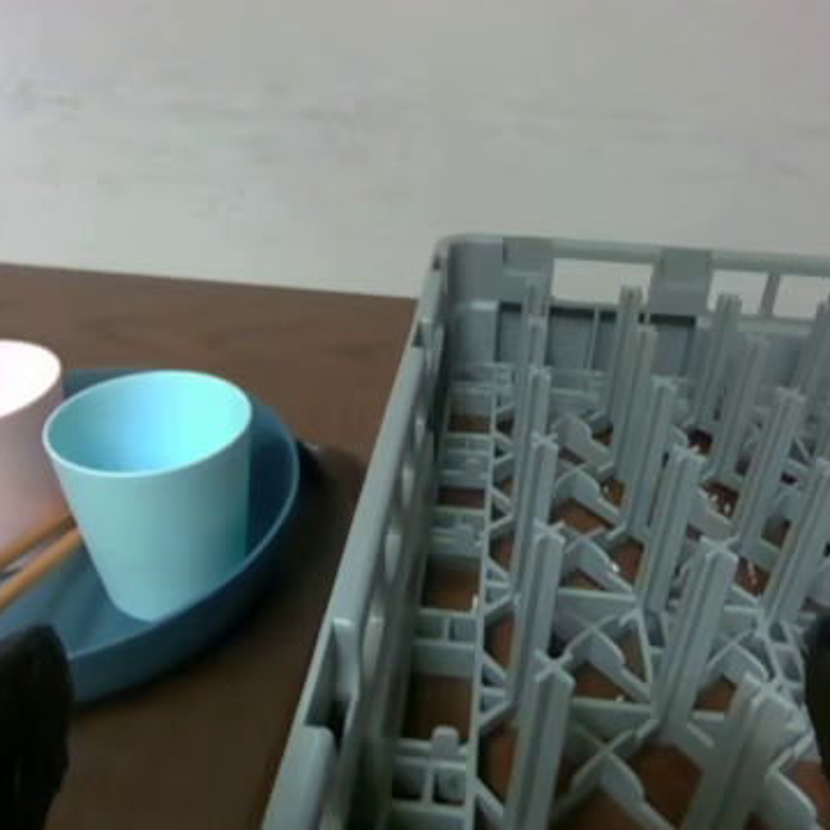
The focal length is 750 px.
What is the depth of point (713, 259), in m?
0.430
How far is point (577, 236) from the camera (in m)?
0.572
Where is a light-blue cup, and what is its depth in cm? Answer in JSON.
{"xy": [148, 434], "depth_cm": 31.4}
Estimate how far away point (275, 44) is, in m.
0.535
